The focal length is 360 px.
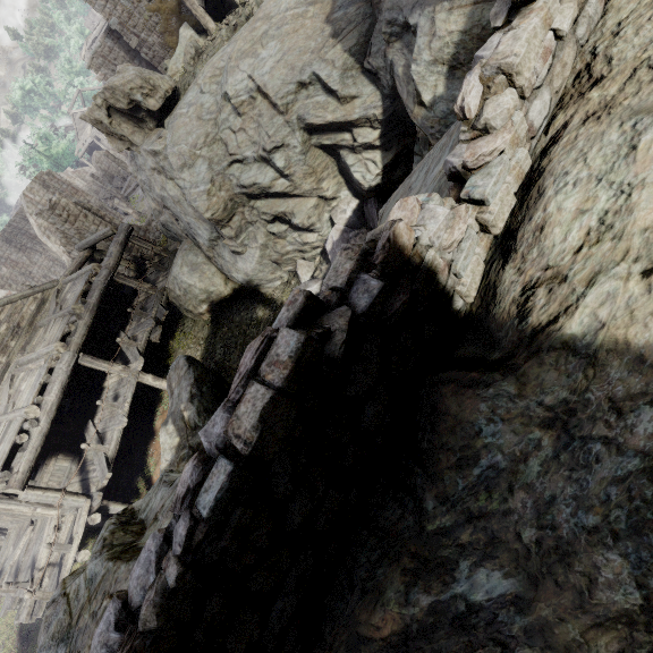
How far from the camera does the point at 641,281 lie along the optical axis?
1351 mm

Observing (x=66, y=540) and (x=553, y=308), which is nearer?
(x=553, y=308)

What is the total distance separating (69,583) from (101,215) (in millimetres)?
23403

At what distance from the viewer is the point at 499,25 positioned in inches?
68.3

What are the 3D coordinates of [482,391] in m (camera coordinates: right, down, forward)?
(0.64, 0.27, 1.51)

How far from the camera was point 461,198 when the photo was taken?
1.81 m

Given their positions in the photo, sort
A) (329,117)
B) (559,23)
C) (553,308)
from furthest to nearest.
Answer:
(329,117) → (559,23) → (553,308)

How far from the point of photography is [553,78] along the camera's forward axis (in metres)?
1.88

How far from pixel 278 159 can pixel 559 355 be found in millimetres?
9454

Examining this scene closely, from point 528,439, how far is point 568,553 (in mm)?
368

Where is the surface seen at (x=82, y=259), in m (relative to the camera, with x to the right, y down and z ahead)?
(-11.61, -3.22, 16.89)

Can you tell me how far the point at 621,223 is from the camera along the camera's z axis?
145cm

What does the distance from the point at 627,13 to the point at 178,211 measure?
1411 centimetres

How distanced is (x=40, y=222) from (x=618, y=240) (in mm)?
36380

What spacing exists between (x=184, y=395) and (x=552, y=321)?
369 inches

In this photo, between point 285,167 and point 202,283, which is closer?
point 285,167

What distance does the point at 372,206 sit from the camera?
9351 mm

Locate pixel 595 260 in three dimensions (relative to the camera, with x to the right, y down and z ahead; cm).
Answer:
(108, -27, 148)

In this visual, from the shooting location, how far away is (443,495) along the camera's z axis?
1.52 m

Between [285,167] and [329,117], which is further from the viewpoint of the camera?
[285,167]

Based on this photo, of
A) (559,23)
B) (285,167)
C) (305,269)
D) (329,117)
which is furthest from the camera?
(305,269)

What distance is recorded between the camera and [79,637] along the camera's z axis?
2.65 metres

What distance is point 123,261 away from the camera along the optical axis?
1840cm
